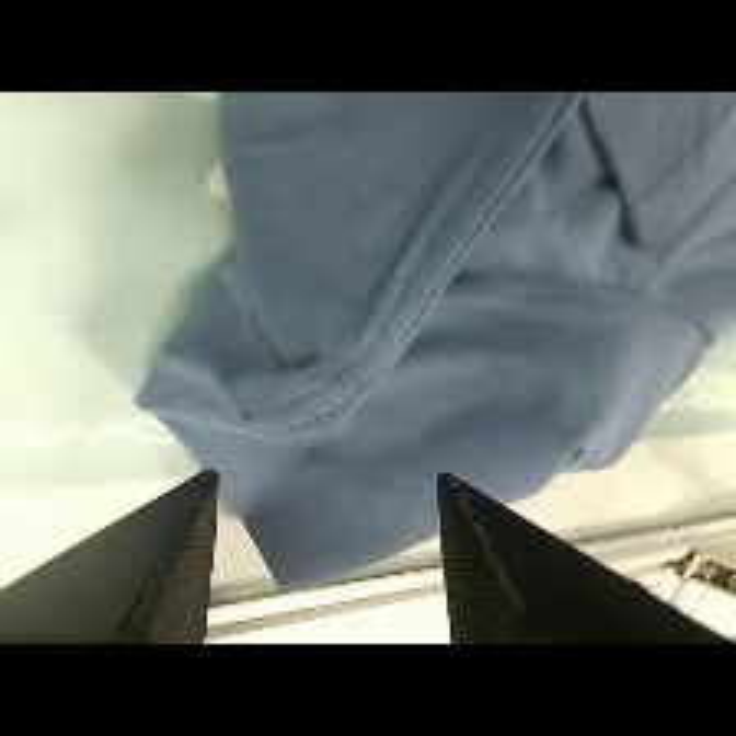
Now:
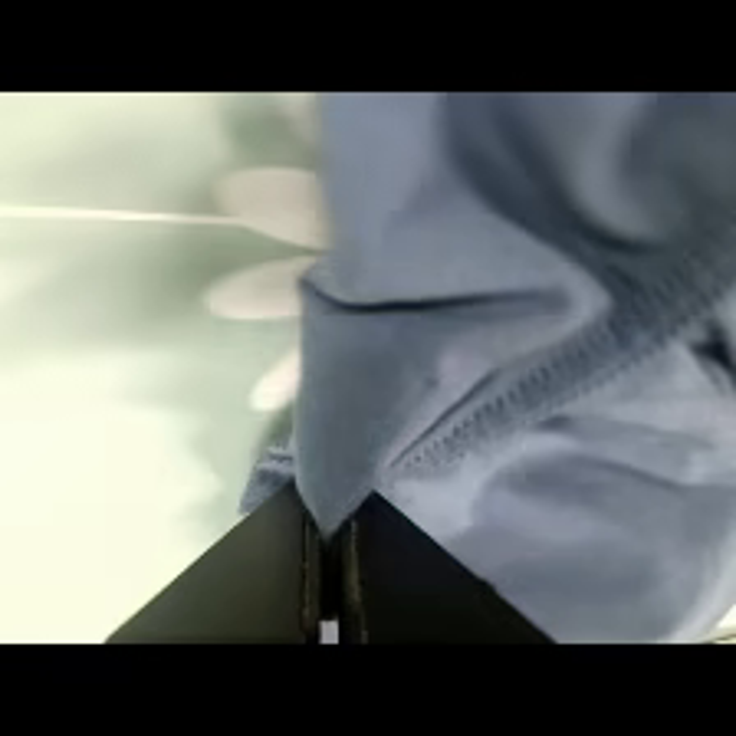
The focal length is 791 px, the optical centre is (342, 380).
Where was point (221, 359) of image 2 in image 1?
[179, 132]
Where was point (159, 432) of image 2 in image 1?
[122, 204]
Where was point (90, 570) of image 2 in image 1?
[54, 358]
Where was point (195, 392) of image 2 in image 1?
[155, 165]
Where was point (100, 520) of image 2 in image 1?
[66, 300]
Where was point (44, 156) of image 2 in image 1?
out of view
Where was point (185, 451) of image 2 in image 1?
[146, 231]
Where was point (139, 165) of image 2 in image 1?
out of view
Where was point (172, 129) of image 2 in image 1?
out of view
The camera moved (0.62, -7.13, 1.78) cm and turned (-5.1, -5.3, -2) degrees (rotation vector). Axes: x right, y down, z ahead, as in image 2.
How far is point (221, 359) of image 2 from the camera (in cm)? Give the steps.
Match in image 1: (179, 132)
Lens distortion: small
Without the rotation = (179, 132) rotated by (5.1, 5.3, 2) degrees = (260, 52)
Parallax in y = 52 - 359 = -307 px
Pixels from centre = 52 - 380 = -328 px
Depth = (focal length × move down - pixels from centre × move ahead) / parallax = (791 × (-7.13) - (-328) × 1.78) / (-307) = (-5639.83 - (-583.84)) / (-307) = -5055.99 / (-307) = 16.5 cm
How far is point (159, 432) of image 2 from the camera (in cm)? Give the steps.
Match in image 1: (122, 204)
Lens distortion: small
Without the rotation = (122, 204) rotated by (5.1, 5.3, 2) degrees = (202, 127)
Parallax in y = 127 - 432 = -305 px
Pixels from centre = 127 - 380 = -253 px
Depth = (focal length × move down - pixels from centre × move ahead) / parallax = (791 × (-7.13) - (-253) × 1.78) / (-305) = (-5639.83 - (-450.34)) / (-305) = -5189.49 / (-305) = 17.0 cm
